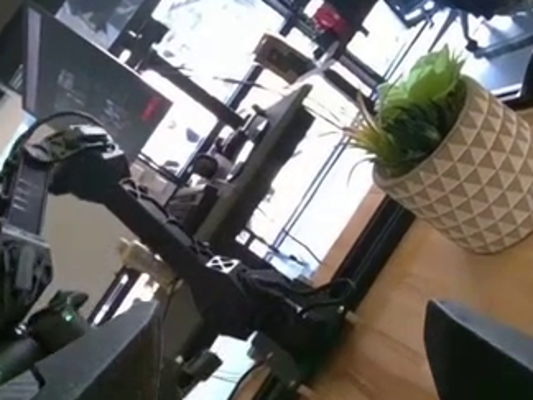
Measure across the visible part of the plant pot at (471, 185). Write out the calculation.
Physical size ≈ 12.2 cm
Edges: (432, 225), (524, 121)
Apparent size = sqrt((524 - 432)^2 + (225 - 121)^2) = 139 px
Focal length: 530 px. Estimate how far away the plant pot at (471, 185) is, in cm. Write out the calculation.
Distance = focal length * physical size / apparent size = 530 * 12.2 / 139 = 46.5 cm
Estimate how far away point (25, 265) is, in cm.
43.5
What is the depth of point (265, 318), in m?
0.667
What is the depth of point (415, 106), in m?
0.471
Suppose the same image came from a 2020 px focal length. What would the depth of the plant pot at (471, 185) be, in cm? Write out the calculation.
Distance = focal length * physical size / apparent size = 2020 * 12.2 / 139 = 177.3 cm
